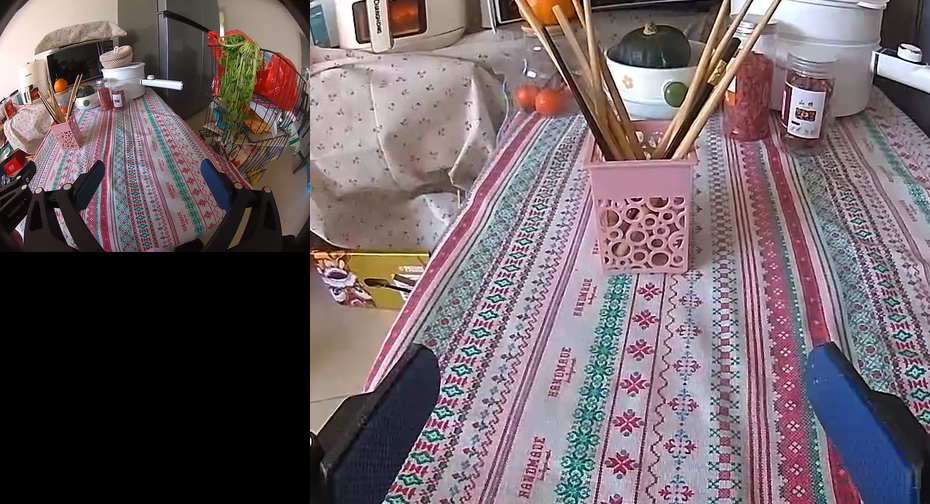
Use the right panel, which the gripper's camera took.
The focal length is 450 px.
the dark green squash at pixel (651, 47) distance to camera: 22.0 in
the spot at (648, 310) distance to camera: 13.4 in
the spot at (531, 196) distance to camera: 18.5 in
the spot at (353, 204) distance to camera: 28.7 in
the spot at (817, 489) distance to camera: 8.4 in
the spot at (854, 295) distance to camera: 13.0 in
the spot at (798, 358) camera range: 11.4 in
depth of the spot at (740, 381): 11.1 in
